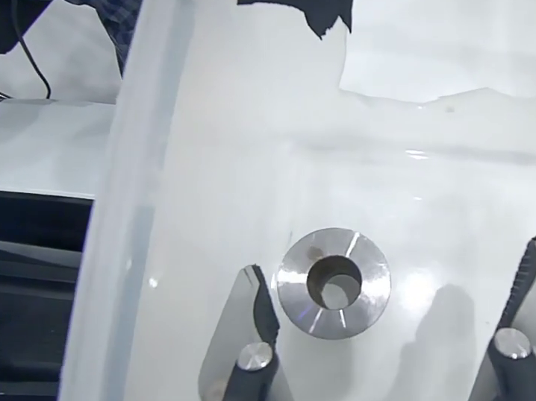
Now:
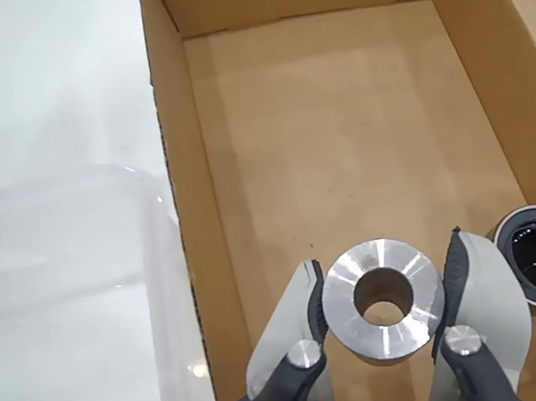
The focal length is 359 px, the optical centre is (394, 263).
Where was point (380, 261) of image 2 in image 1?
moved
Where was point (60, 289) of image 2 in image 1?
[464, 141]
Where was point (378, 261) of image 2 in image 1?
moved
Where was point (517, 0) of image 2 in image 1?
out of view
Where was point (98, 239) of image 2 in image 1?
out of view
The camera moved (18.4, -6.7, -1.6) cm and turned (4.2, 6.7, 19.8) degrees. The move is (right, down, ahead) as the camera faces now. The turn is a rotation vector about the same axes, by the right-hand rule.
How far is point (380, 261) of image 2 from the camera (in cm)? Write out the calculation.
Same point in image 1: it moved, so can't triangulate
Estimated depth: about 11.5 cm
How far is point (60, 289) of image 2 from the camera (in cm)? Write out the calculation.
Same point in image 1: (464, 141)
Lens distortion: too large to triangulate
Estimated depth: about 19.6 cm
